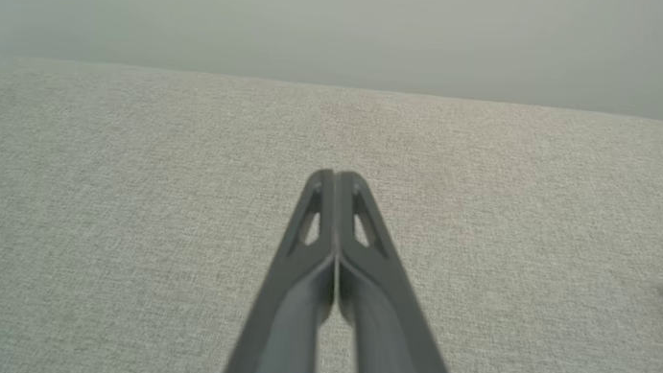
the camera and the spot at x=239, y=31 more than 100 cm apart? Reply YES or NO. NO
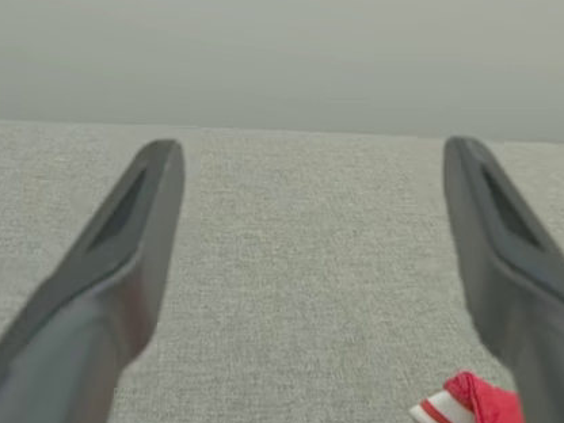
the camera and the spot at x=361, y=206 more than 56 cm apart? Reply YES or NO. NO
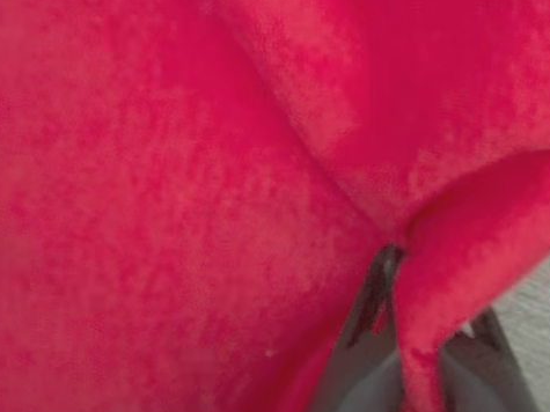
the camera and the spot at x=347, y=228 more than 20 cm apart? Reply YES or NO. NO
